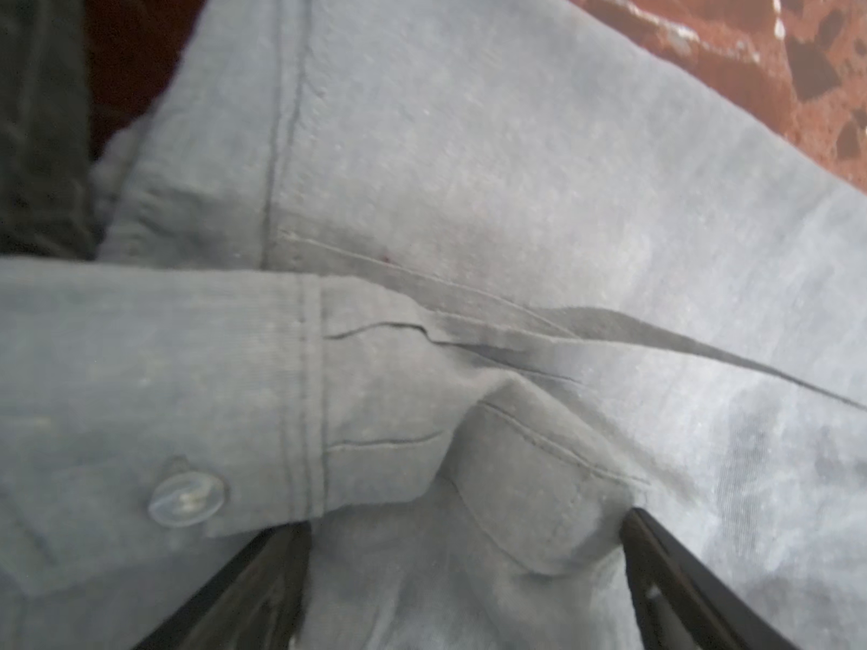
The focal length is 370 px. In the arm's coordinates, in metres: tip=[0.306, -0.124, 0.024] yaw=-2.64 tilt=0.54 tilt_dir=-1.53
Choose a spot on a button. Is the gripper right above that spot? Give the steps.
Button: at (187, 499)
Going straight down, the gripper lands at: (455, 520)
Offset right in the picture ≈ -0.055 m
Offset up in the picture ≈ 0.022 m
Picture right, in the arm's axes = (cos(yaw), sin(yaw)) = (cos(-2.64), sin(-2.64)) = (-0.877, -0.481)
Picture up, in the arm's axes = (-sin(yaw), cos(yaw)) = (0.481, -0.877)
Move = offset right × picture right + offset up × picture up = -0.055 × (-0.877, -0.481) + 0.022 × (0.481, -0.877) = (0.059, 0.007) m
Goal = tip + move = (0.306, -0.124) + (0.059, 0.007) = (0.365, -0.117) m
Distance to move = √(0.059² + 0.007²) = 0.059 m
Lined up (within 0.02 m)? 0.059 ≥ 0.02, so no
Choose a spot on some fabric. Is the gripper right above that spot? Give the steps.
Fabric: at (508, 303)
Going straight down, the gripper lands at: (455, 520)
Offset right in the picture ≈ 0.015 m
Offset up in the picture ≈ 0.057 m
Picture right, in the arm's axes = (cos(yaw), sin(yaw)) = (cos(-2.64), sin(-2.64)) = (-0.877, -0.481)
Picture up, in the arm's axes = (-sin(yaw), cos(yaw)) = (0.481, -0.877)
Move = offset right × picture right + offset up × picture up = 0.015 × (-0.877, -0.481) + 0.057 × (0.481, -0.877) = (0.014, -0.057) m
Goal = tip + move = (0.306, -0.124) + (0.014, -0.057) = (0.320, -0.181) m
Distance to move = √(0.014² + (-0.057)²) = 0.059 m
Lined up (within 0.02 m)? 0.059 ≥ 0.02, so no
